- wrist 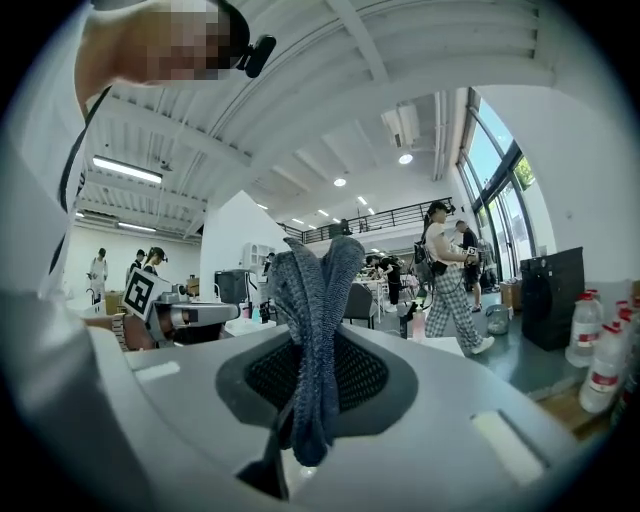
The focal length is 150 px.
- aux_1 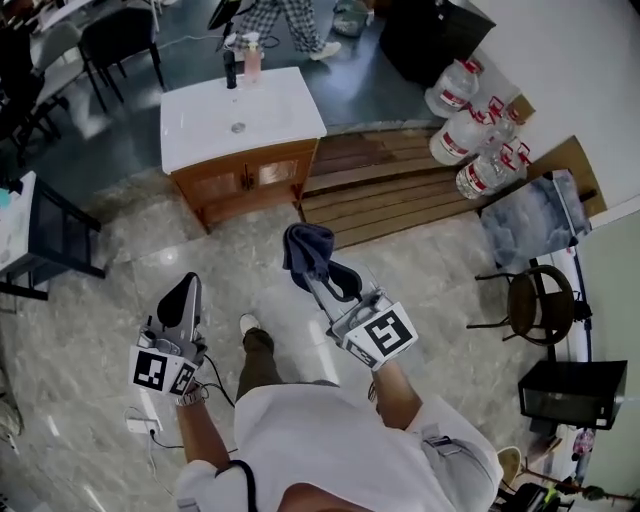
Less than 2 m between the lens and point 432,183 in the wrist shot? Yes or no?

no

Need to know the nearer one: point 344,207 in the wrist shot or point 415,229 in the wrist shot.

point 415,229 in the wrist shot

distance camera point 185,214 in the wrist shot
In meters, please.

3.44 m

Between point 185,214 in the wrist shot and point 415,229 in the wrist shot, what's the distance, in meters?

8.41 m

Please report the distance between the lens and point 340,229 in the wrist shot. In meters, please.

7.83 m

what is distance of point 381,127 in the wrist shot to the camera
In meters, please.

4.29 m

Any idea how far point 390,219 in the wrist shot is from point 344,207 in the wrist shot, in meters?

2.56 m

